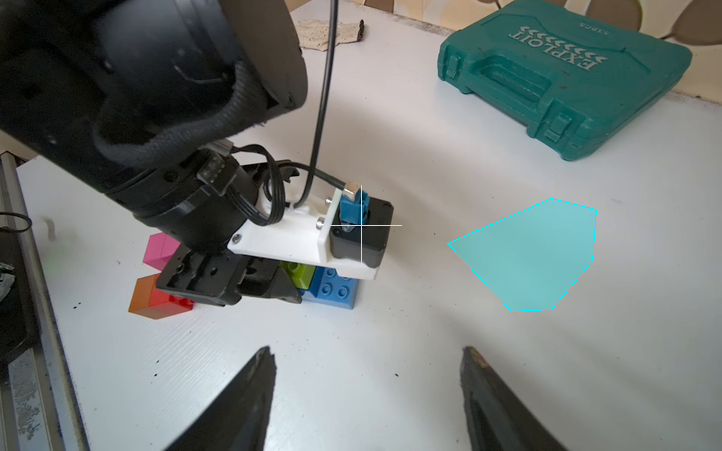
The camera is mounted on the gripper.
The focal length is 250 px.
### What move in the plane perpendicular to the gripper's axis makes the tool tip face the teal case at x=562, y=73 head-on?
Right by 23.0 centimetres, then up by 10.0 centimetres.

